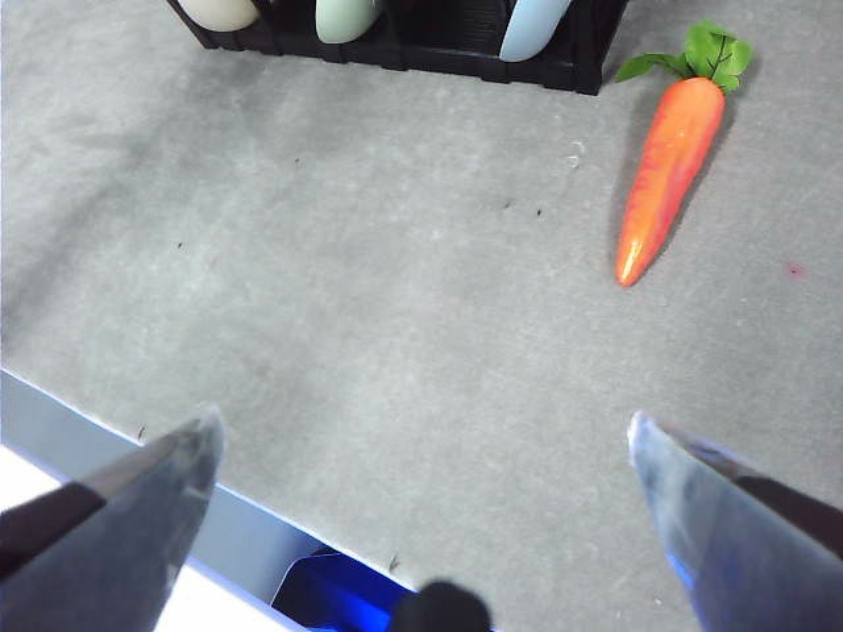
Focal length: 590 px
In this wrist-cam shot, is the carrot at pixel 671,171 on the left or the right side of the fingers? Right, as far as I can tell.
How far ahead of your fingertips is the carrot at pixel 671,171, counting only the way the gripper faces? About 257 mm along the axis.
